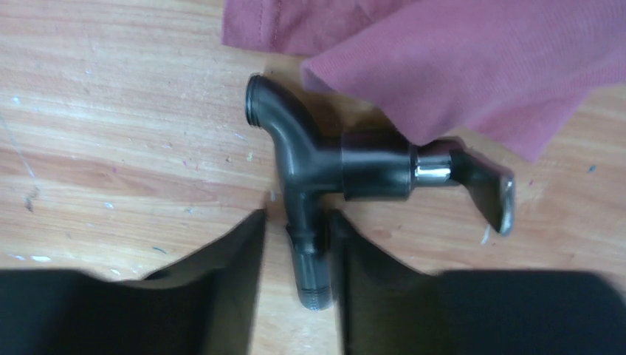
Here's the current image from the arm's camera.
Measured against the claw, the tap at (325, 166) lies right.
